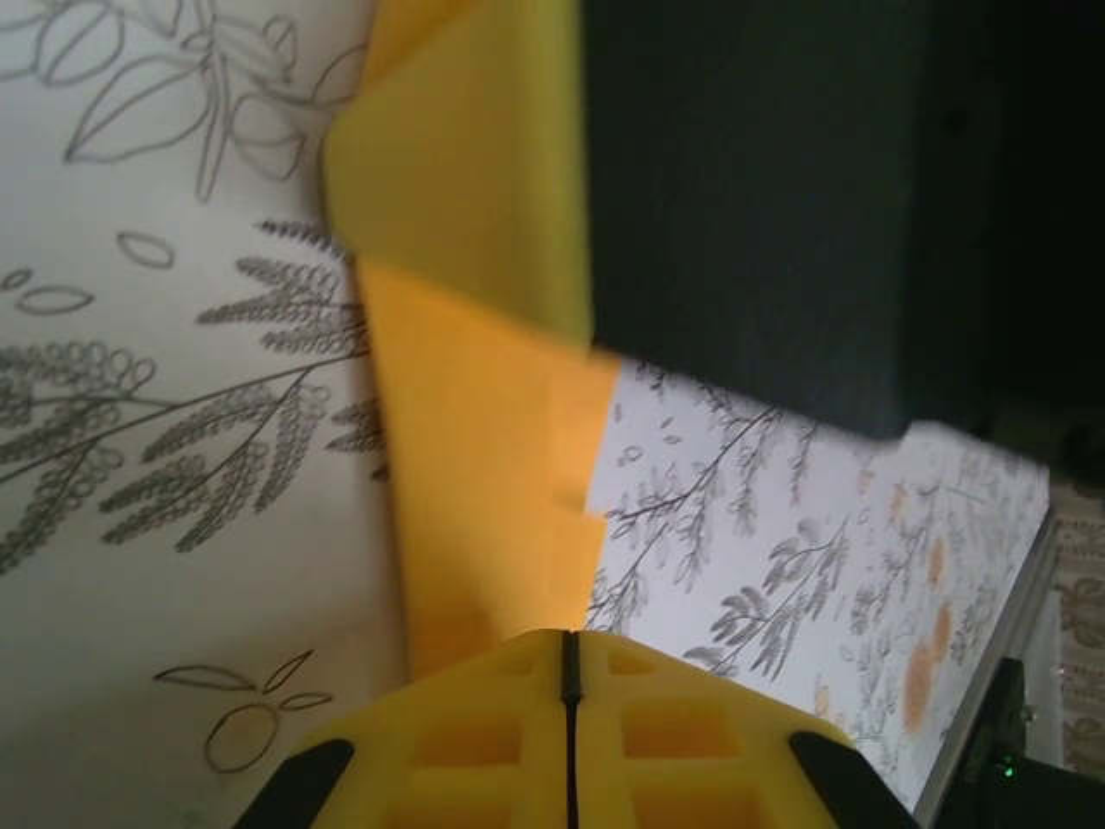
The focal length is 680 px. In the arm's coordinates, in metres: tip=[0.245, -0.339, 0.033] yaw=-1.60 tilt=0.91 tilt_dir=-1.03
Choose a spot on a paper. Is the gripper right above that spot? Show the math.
Paper: at (484, 467)
Going straight down, the gripper lands at: (490, 634)
Gap right in the picture ~ -0.001 m
Gap up in the picture ~ 0.027 m
Picture right, in the arm's axes = (cos(yaw), sin(yaw)) = (cos(-1.60), sin(-1.60)) = (-0.029, -1.000)
Picture up, in the arm's axes = (-sin(yaw), cos(yaw)) = (1.000, -0.029)
Move = gap right * picture right + gap up * picture up = -0.001 * (-0.029, -1.000) + 0.027 * (1.000, -0.029) = (0.027, 0.000) m
Goal = tip + move = (0.245, -0.339) + (0.027, 0.000) = (0.272, -0.339) m
Distance to move = sqrt(0.027**2 + 0.000**2) = 0.027 m
Lined up (within 0.02 m)? 0.027 >= 0.02, so no
